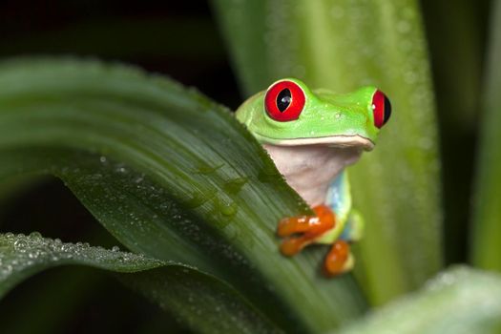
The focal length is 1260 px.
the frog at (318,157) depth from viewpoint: 19.4 cm.
